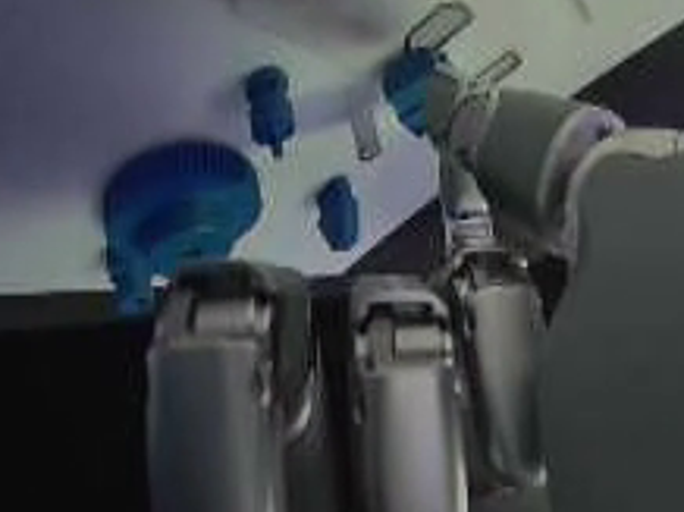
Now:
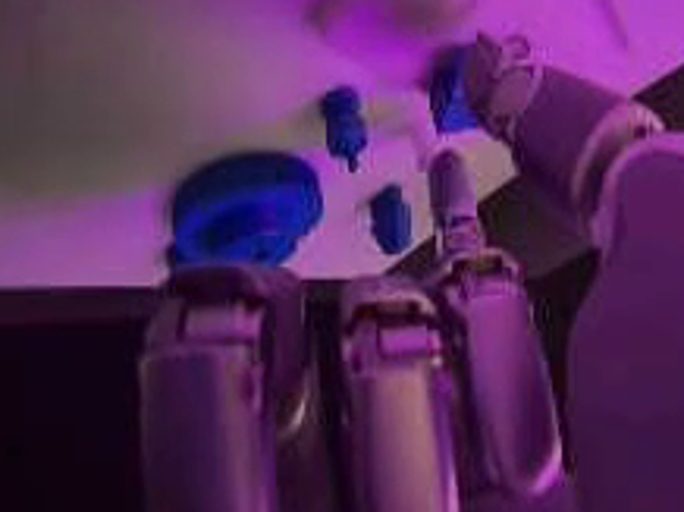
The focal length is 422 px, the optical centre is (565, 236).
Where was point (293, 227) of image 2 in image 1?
[230, 223]
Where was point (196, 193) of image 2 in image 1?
[125, 188]
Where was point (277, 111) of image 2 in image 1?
[200, 96]
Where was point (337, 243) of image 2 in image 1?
[285, 240]
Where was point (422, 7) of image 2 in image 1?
out of view
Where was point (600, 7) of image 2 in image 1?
out of view
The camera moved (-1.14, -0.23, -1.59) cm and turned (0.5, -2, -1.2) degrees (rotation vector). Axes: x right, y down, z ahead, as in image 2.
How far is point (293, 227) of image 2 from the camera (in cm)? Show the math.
Same point in image 1: (230, 223)
Lens distortion: too large to triangulate
Estimated depth ~ 14.8 cm
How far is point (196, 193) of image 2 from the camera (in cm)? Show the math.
Same point in image 1: (125, 188)
Lens distortion: too large to triangulate
Estimated depth ~ 11.4 cm
